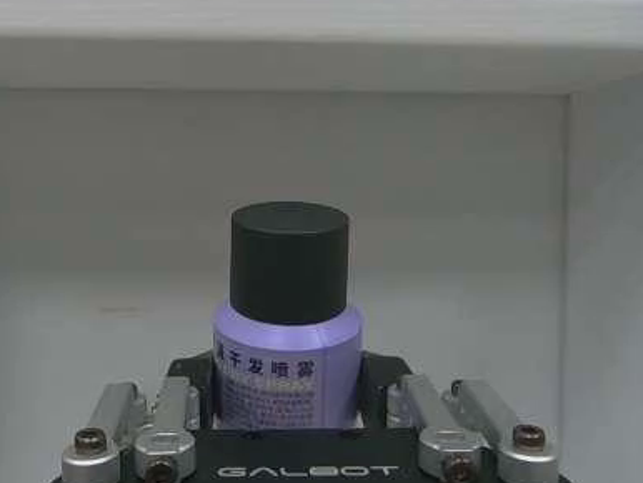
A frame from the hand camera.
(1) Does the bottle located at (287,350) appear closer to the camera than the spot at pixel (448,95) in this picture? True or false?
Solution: true
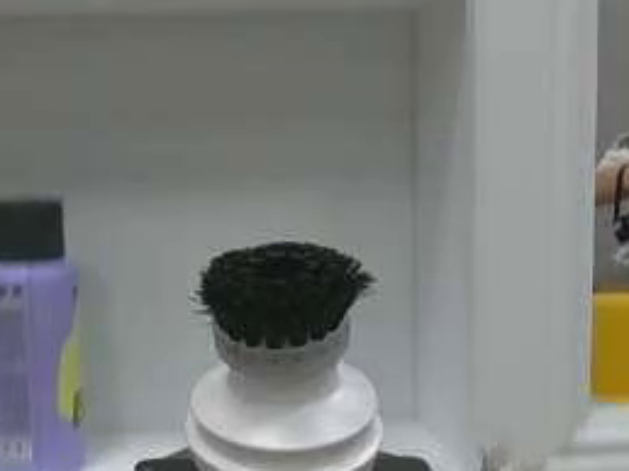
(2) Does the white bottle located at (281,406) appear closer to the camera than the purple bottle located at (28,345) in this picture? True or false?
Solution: true
